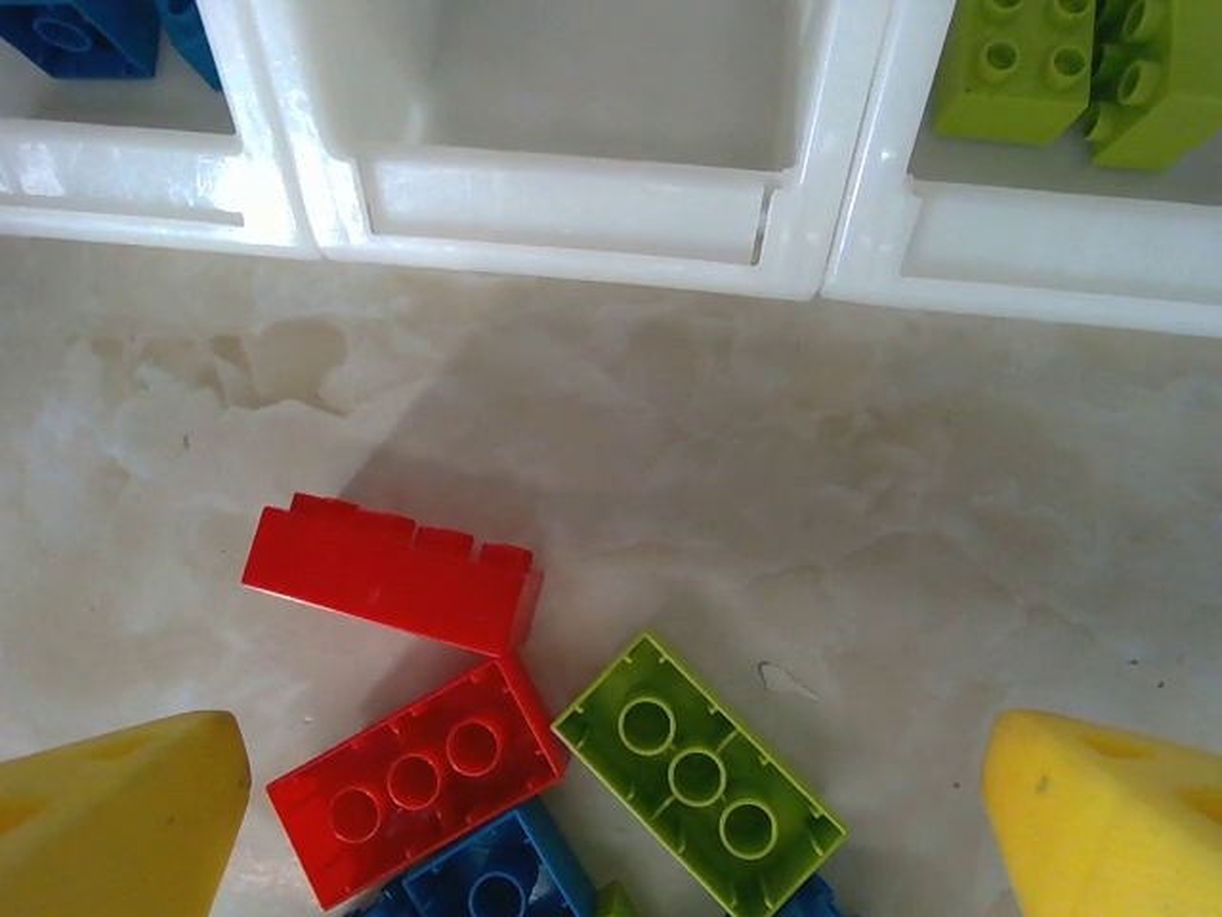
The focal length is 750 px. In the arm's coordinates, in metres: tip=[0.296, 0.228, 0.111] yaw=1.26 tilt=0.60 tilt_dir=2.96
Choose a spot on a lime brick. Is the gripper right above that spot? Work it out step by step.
Lime brick: pixel (673, 753)
Spot straight below the gripper: (646, 666)
Gap right in the image ≈ 0.005 m
Gap up in the image ≈ -0.020 m
Image right, in the arm's axes = (cos(yaw), sin(yaw)) = (cos(1.26), sin(1.26)) = (0.306, 0.952)
Image up, in the arm's axes = (-sin(yaw), cos(yaw)) = (-0.952, 0.306)
Move = gap right × image right + gap up × image up = 0.005 × (0.306, 0.952) + (-0.020) × (-0.952, 0.306) = (0.021, -0.001) m
Goal = tip + move = (0.296, 0.228) + (0.021, -0.001) = (0.317, 0.227) m
Distance to move = √(0.021² + (-0.001)²) = 0.021 m
Lined up (within 0.02 m)? 0.021 ≥ 0.02, so no
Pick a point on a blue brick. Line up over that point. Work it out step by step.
Blue brick: pixel (83, 39)
Spot straight below the gripper: (646, 666)
Gap right in the image ≈ -0.154 m
Gap up in the image ≈ 0.169 m
Image right, in the arm's axes = (cos(yaw), sin(yaw)) = (cos(1.26), sin(1.26)) = (0.306, 0.952)
Image up, in the arm's axes = (-sin(yaw), cos(yaw)) = (-0.952, 0.306)
Move = gap right × image right + gap up × image up = -0.154 × (0.306, 0.952) + 0.169 × (-0.952, 0.306) = (-0.208, -0.095) m
Goal = tip + move = (0.296, 0.228) + (-0.208, -0.095) = (0.088, 0.133) m
Distance to move = √((-0.208)² + (-0.095)²) = 0.229 m
Already lined up (within 0.02 m)? 0.229 ≥ 0.02, so no
